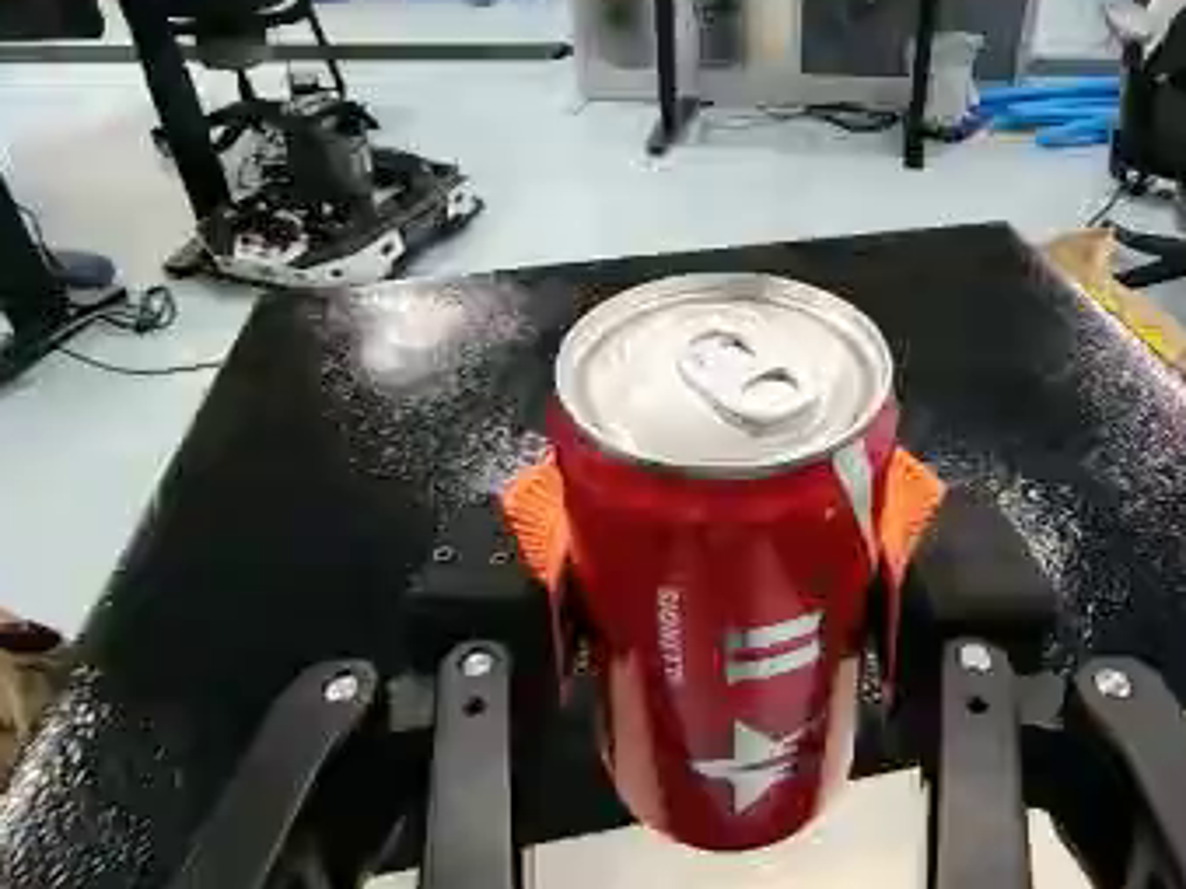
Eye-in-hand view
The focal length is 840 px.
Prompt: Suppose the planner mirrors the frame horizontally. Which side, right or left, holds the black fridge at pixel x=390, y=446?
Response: Right.

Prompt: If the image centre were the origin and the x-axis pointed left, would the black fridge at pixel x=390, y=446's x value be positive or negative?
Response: Positive.

